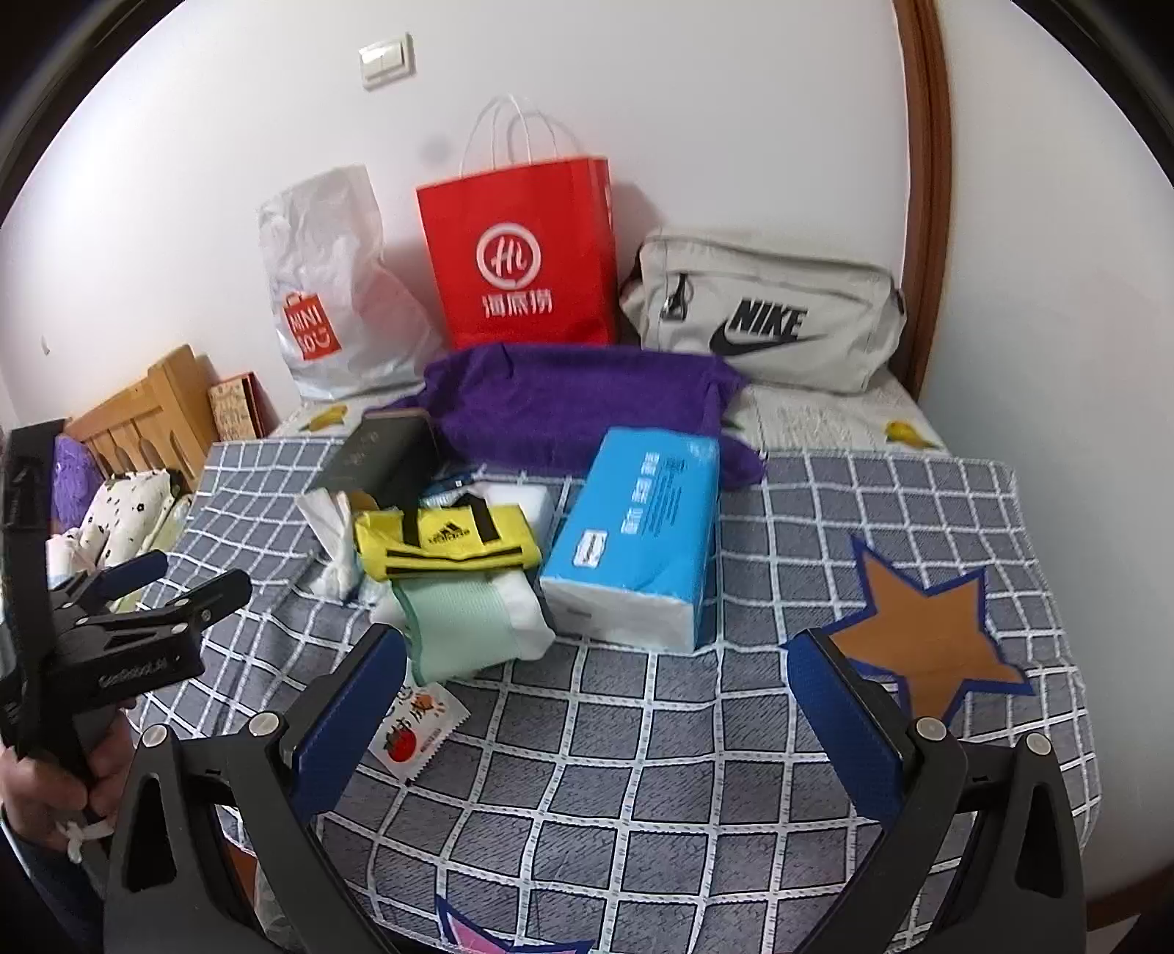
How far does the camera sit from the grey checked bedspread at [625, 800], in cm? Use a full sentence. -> The estimated depth of the grey checked bedspread at [625, 800] from the camera is 18.3 centimeters.
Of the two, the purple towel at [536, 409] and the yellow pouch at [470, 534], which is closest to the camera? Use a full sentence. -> Of the purple towel at [536, 409] and the yellow pouch at [470, 534], the camera is closer to the yellow pouch.
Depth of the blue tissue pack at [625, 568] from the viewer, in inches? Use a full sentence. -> The camera sees the blue tissue pack at [625, 568] at a depth of 9.6 inches.
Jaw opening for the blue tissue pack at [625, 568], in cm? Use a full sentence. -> The blue tissue pack at [625, 568] has a width of 8.8 centimeters.
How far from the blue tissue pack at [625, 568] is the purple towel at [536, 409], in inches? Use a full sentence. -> The direct distance between the purple towel at [536, 409] and the blue tissue pack at [625, 568] works out to 11.6 inches.
